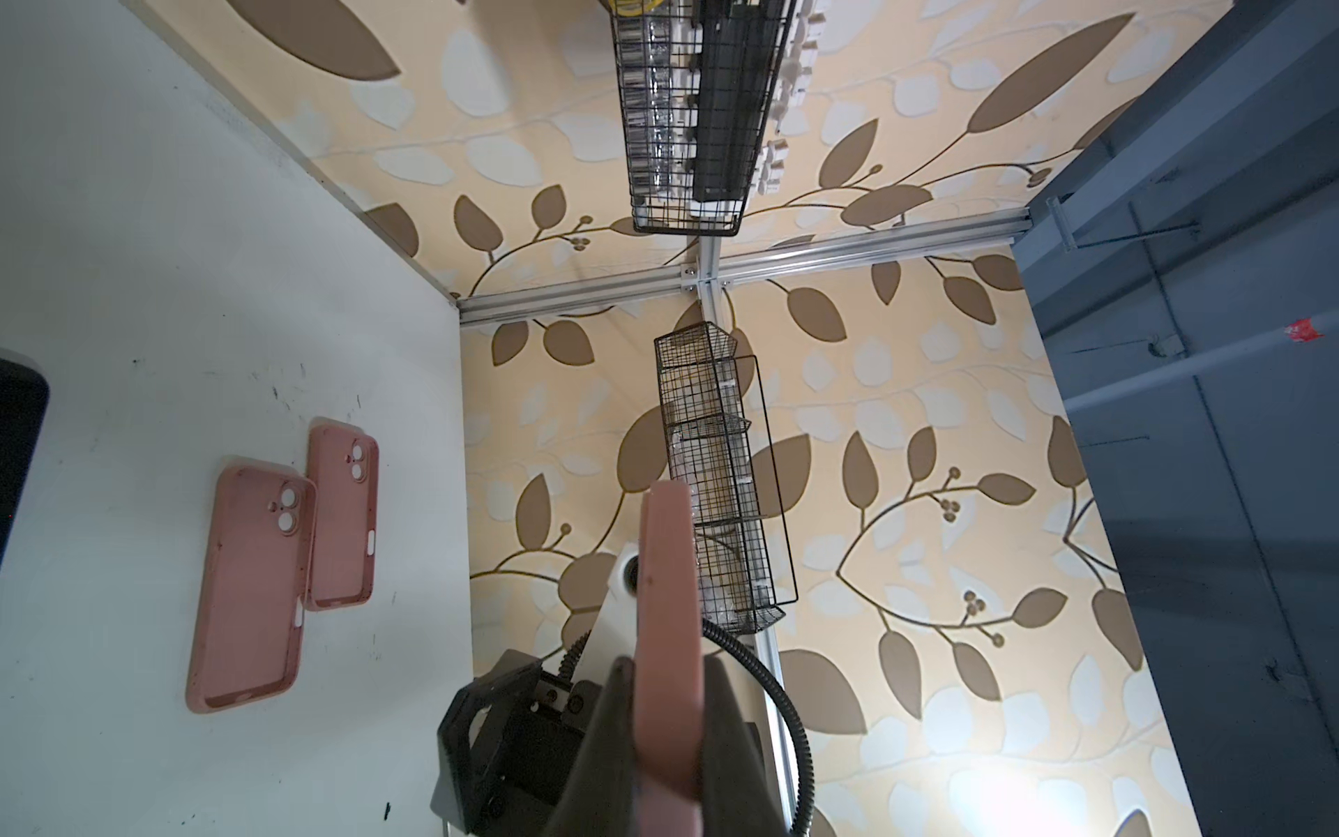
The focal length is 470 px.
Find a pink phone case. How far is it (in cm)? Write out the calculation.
Position in the image: (258, 556)
Edge pixels: (202, 583), (303, 598)
Apparent span = √((303 − 202)² + (598 − 583)²) = 102 px
Real span ≈ 7.3 cm
Distance from the camera = focal length × real span / apparent span = 470 × 7.3 / 102 = 33.6 cm
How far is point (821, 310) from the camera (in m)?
0.781
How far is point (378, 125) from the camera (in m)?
0.457
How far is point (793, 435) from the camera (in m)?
0.737
